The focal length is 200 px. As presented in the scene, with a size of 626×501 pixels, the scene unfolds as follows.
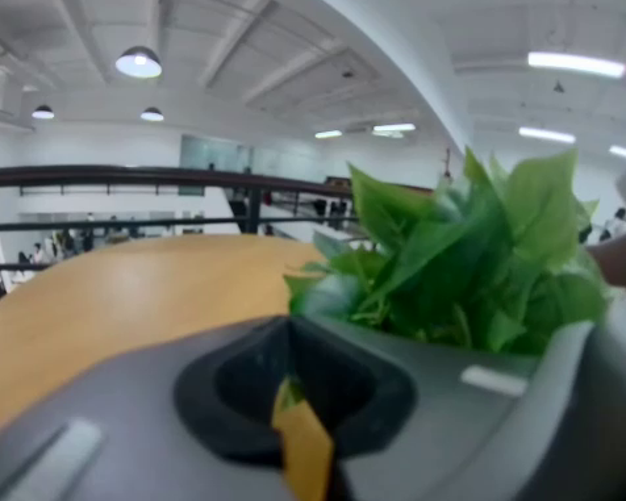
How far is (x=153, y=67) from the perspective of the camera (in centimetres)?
111.3

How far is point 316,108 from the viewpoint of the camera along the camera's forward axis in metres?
4.943

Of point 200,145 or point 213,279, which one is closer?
point 213,279

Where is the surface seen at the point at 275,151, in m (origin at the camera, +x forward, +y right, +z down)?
(6.574, -1.335, -3.629)

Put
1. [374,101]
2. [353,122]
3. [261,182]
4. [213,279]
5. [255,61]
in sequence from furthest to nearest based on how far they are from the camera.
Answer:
1. [353,122]
2. [374,101]
3. [255,61]
4. [261,182]
5. [213,279]

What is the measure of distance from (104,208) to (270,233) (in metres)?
4.928

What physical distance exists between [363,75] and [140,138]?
596.2 cm

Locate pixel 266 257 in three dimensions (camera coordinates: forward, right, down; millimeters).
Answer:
(634, -151, 24)

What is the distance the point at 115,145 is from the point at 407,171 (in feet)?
27.859

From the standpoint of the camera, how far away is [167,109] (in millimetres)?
3750

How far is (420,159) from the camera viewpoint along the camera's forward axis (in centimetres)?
524.5

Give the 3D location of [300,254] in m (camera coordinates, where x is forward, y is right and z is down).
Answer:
(0.699, -0.043, 0.015)

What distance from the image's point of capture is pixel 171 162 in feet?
14.775

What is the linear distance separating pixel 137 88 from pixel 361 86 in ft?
19.383

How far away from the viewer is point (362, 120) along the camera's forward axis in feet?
17.576

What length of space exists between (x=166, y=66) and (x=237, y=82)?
1948 mm

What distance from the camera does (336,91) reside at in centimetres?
406.1

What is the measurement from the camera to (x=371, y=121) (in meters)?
5.234

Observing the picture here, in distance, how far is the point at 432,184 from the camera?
5189mm

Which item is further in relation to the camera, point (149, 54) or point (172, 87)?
point (172, 87)

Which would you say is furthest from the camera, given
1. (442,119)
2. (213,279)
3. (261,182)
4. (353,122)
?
(353,122)

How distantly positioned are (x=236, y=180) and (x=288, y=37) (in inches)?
146.91

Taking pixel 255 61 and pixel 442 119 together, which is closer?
pixel 442 119
